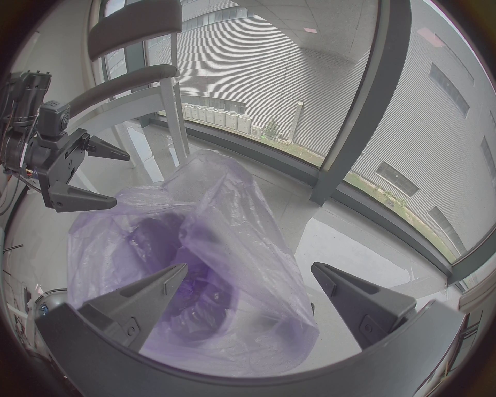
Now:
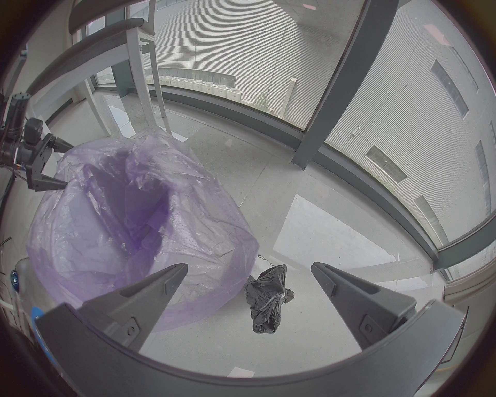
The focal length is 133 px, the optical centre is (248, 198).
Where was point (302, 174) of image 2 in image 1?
[320, 210]
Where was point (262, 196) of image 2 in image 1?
[286, 235]
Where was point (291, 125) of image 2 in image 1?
[307, 162]
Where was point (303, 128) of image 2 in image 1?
[319, 164]
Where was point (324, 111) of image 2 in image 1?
[340, 156]
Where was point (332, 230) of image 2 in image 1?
[349, 263]
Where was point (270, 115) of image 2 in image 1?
[288, 154]
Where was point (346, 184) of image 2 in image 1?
[360, 216]
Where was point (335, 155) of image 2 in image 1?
[350, 189]
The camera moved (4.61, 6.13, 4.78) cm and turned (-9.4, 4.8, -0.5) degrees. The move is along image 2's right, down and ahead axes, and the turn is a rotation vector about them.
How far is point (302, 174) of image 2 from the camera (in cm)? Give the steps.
In image 1: (320, 210)
Lens distortion: too large to triangulate
Depth ≈ 48.8 cm
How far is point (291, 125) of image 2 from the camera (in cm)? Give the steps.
In image 1: (307, 162)
Lens distortion: too large to triangulate
Depth ≈ 53.6 cm
